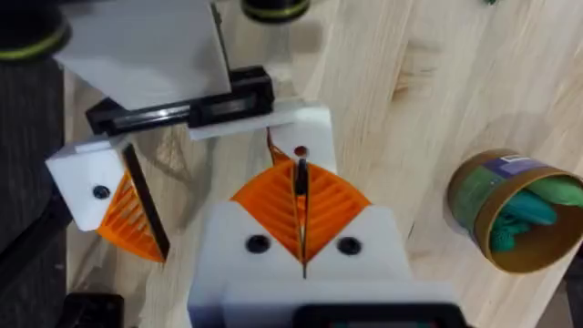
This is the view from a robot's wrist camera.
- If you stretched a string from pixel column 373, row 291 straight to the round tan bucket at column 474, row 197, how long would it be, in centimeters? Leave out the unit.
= 36.5
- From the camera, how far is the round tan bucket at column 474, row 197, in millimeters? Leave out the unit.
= 407
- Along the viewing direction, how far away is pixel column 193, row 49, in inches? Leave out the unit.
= 5.2
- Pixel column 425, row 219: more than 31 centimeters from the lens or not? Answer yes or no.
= Yes.
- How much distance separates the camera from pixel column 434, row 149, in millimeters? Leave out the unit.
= 442
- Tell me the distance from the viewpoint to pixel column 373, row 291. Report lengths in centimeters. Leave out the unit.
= 9.8
